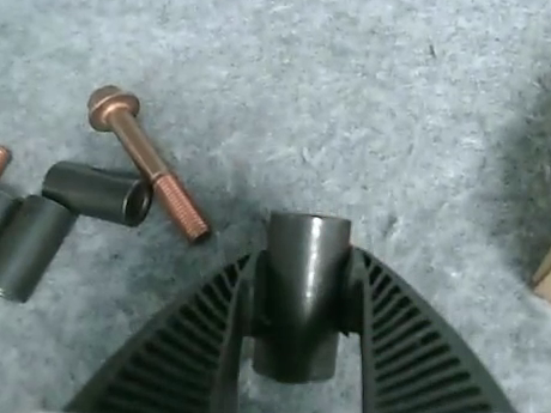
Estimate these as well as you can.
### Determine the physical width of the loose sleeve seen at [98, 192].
About 0.7 in.

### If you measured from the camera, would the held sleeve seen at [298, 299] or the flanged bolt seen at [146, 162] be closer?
The held sleeve.

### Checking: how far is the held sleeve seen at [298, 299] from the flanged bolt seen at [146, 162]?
About 4.2 in.

